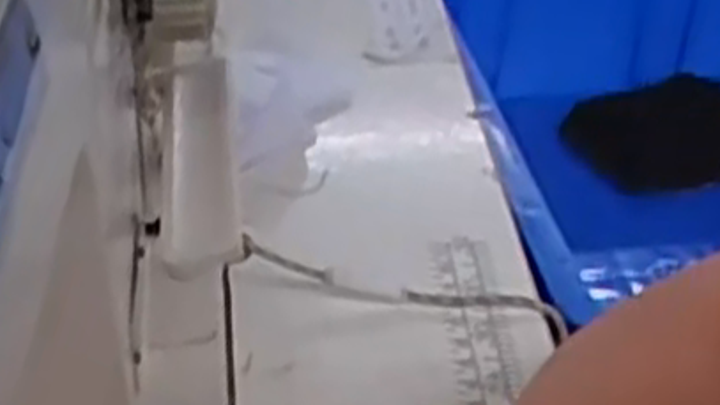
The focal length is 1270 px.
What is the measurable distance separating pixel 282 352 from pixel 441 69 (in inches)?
8.02

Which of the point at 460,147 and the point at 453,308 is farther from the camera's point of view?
the point at 460,147

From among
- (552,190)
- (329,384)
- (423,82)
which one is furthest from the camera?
(552,190)

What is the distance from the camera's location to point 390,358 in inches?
17.32

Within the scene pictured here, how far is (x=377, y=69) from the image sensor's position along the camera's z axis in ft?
1.951

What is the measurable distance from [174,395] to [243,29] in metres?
0.214

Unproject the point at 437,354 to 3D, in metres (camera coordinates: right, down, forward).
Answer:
(0.027, 0.053, 0.441)

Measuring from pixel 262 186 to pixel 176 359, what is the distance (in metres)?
0.101

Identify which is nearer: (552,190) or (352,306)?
(352,306)

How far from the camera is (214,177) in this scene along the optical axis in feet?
1.305

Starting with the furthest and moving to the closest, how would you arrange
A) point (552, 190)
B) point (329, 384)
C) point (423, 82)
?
point (552, 190) → point (423, 82) → point (329, 384)

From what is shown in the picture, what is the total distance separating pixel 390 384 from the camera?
43.5 centimetres

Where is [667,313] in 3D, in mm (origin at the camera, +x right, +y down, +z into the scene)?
(81, 30, 343)

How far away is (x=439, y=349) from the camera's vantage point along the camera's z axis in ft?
1.454

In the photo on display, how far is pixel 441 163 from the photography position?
61.0cm

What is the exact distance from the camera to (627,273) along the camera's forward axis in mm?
926

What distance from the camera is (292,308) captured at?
1.467ft

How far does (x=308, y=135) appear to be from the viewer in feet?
1.762

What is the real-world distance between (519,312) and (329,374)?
2.83 inches

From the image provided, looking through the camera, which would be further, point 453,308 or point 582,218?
point 582,218

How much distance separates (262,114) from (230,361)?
13.6 cm

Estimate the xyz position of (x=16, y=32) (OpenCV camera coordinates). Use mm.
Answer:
(-59, -29, 217)
